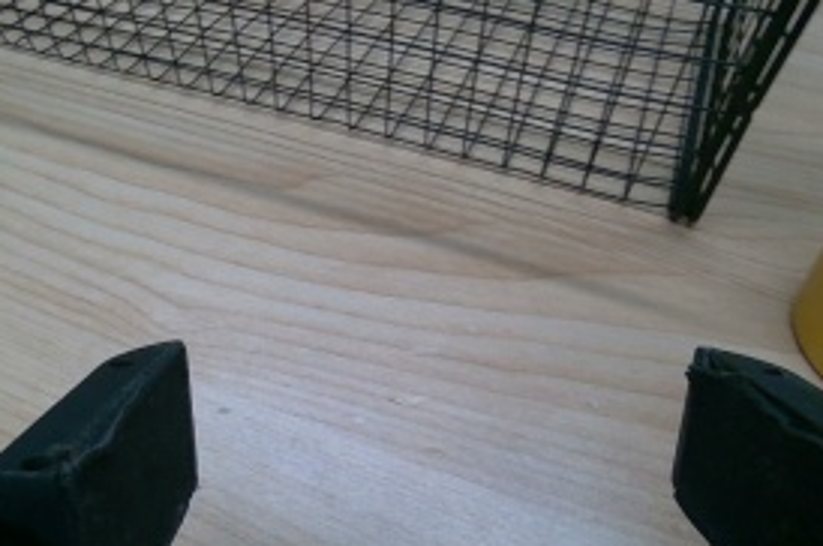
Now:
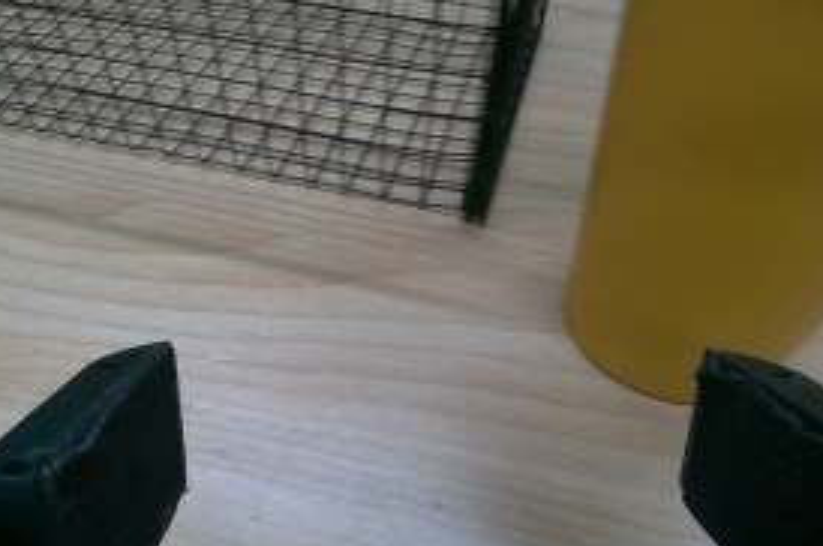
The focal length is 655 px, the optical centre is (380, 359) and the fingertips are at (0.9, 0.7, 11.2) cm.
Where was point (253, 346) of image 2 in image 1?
[460, 340]
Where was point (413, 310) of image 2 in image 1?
[625, 314]
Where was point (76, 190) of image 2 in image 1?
[255, 159]
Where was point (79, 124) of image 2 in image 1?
[254, 90]
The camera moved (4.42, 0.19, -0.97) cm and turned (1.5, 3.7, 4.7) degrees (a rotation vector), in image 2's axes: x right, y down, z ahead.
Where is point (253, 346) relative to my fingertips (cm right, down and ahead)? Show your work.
Match in image 1: (460, 340)
Lens distortion: small
Corrected for the turn = (460, 340) rotated by (-1.5, -3.7, -4.7) degrees = (416, 352)
Disparity in x = 416 - 253 = 163 px
Pixels from centre = 416 - 380 = 36 px
Depth = (focal length × move right - pixels from centre × move ahead) / disparity = (655 × 4.42 - 36 × (-0.97)) / 163 = (2895.1 - (-34.92)) / 163 = 2930.02 / 163 = 18.0 cm
Right of the camera = (x - centre x) × depth / focal length = (253 - 380) × 18.0 / 655 = -3.5 cm
Down from the camera = (y - centre y) × depth / focal length = (346 - 359) × 18.0 / 655 = -0.4 cm
Offset = (right, down, depth) - fingertips = (-3.5, -0.4, 18.0) - (0.9, 0.7, 11.2) = (-4.4, -1.1, 6.8) cm
Between the fingers? no
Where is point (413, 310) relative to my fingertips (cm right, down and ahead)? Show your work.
Match in image 1: (625, 314)
Lens distortion: small
Corrected for the turn = (625, 314) rotated by (-1.5, -3.7, -4.7) degrees = (574, 314)
Disparity in x = 574 - 413 = 161 px
Pixels from centre = 574 - 380 = 194 px
Depth = (focal length × move right - pixels from centre × move ahead) / disparity = (655 × 4.42 - 194 × (-0.97)) / 161 = (2895.1 - (-188.18)) / 161 = 3083.28 / 161 = 19.2 cm
Right of the camera = (x - centre x) × depth / focal length = (413 - 380) × 19.2 / 655 = 1.0 cm
Down from the camera = (y - centre y) × depth / focal length = (310 - 359) × 19.2 / 655 = -1.4 cm
Offset = (right, down, depth) - fingertips = (1.0, -1.4, 19.2) - (0.9, 0.7, 11.2) = (0.1, -2.1, 8.0) cm
Between the fingers? no
